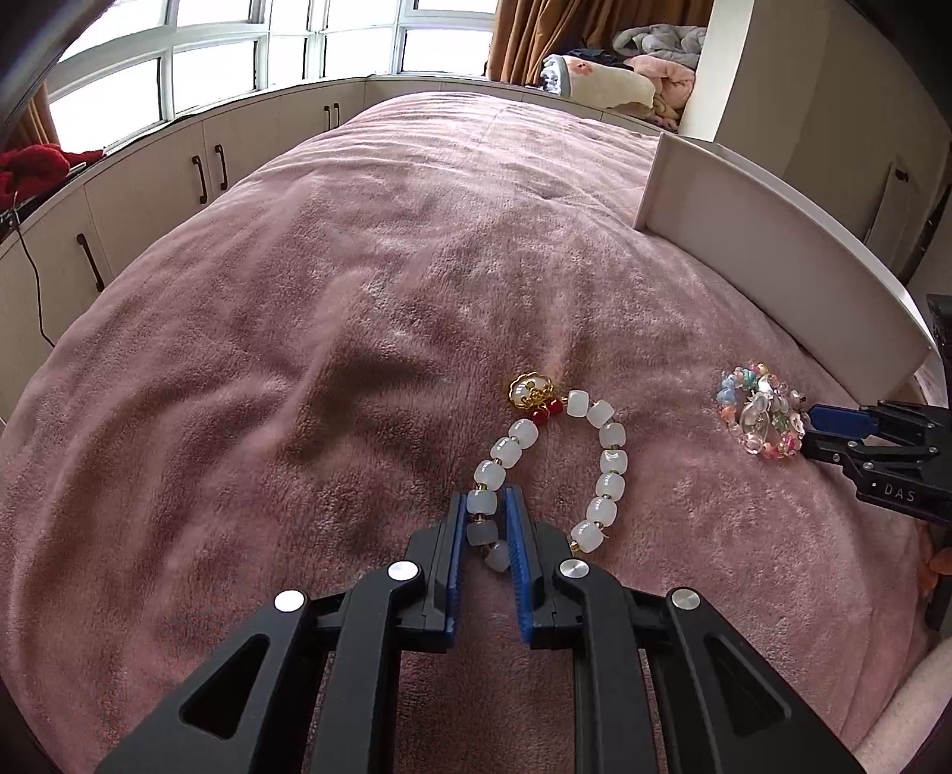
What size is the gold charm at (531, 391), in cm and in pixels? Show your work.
Actual span ≈ 1.5 cm
Opposite edges: (517, 377), (544, 404)
Span in pixels = √((544 - 517)² + (404 - 377)²) = 38 px
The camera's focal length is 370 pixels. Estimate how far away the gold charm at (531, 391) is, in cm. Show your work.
Depth = focal length · actual span / span in pixels = 370 · 1.5 / 38 = 14.6 cm
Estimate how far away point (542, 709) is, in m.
0.076
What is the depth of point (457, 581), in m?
0.082
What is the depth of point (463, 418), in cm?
13.1
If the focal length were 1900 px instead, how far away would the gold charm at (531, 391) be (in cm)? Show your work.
Depth = focal length · actual span / span in pixels = 1900 · 1.5 / 38 = 75.0 cm
